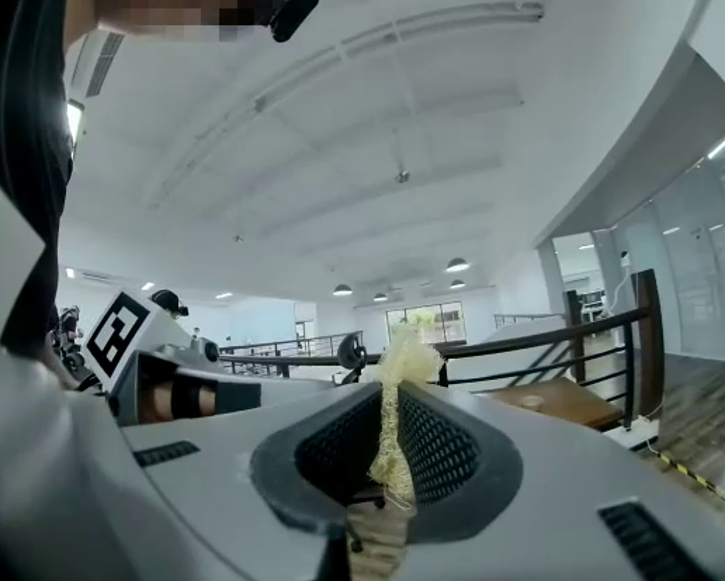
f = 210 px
> How far off is the spot at (437,166) from whoever took this picture (metres)?
Estimated at 3.16 m.
> The spot at (540,284) or the spot at (281,96): which one is nearer the camera?
The spot at (281,96) is the nearer one.
> What's the distance to the spot at (548,145) from the camera position (metres)?
The spot at (548,145) sits about 1.47 m away.
> From the camera, how far is the spot at (565,192) (metres)?
Somewhere near 1.46 m.
> How far away does the spot at (243,109) sit from the point where this was shot (metres)?
Roughly 1.66 m from the viewpoint.
> What's the 3D distance the spot at (243,109) to the spot at (548,145) (metres)?
Approximately 3.29 m.
> Kindly provide the distance between the spot at (437,166) and the spot at (540,284). In metres, please.
~2.91 m
> Measure the straight-line distance from the spot at (356,154) to the spot at (281,96). In metres, please.
Somewhere around 1.46 m.
